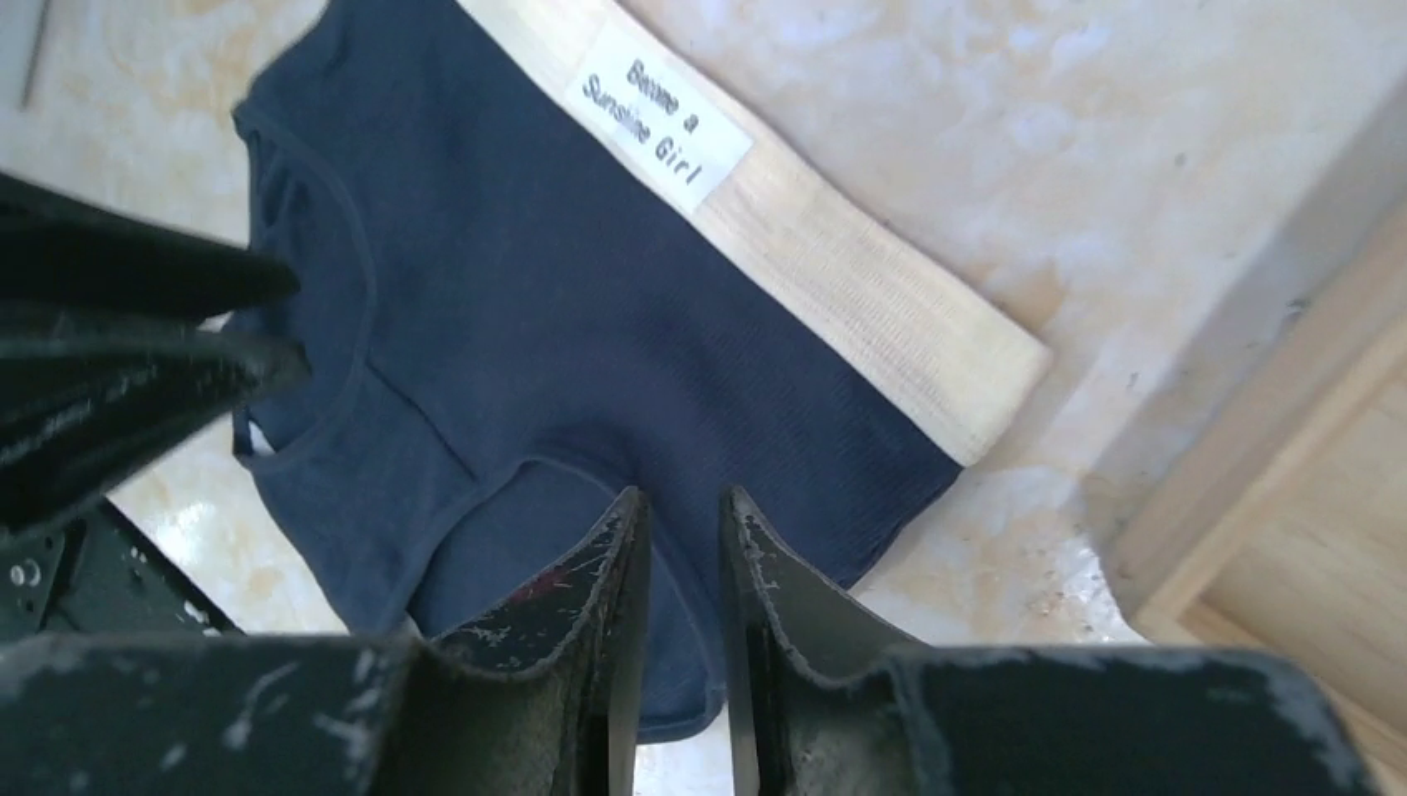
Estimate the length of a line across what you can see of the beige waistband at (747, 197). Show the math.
Actual size: about 3.5 cm
Edge pixels: (711, 239), (789, 149)
Apparent size = sqrt((789 - 711)^2 + (239 - 149)^2) = 119 px
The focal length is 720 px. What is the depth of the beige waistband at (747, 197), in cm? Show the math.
Distance = focal length * actual size / apparent size = 720 * 3.5 / 119 = 21.2 cm
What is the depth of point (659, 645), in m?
0.234
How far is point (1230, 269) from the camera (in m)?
0.171
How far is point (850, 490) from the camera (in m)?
0.206
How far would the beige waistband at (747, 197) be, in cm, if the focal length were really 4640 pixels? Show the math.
Distance = focal length * actual size / apparent size = 4640 * 3.5 / 119 = 136.5 cm
